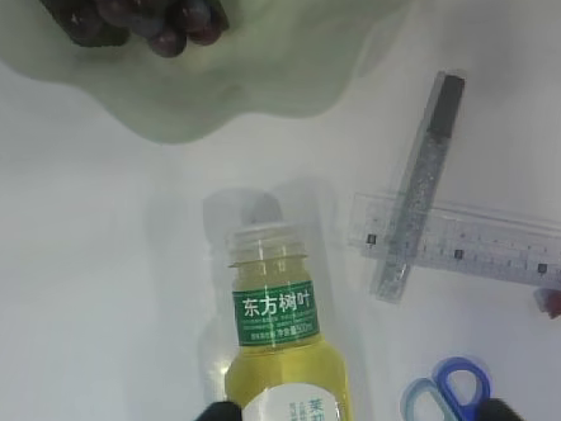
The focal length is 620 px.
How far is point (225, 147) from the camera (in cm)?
33.6
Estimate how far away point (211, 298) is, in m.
0.339
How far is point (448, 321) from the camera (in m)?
0.361
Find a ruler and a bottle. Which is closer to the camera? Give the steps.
Ruler: pixel (493, 244), depth ~ 36.2 cm
Bottle: pixel (287, 377), depth ~ 28.8 cm
Compare the depths: 28.8 < 36.2
Closer to the camera: bottle
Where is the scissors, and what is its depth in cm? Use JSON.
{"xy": [460, 415], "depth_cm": 35.8}
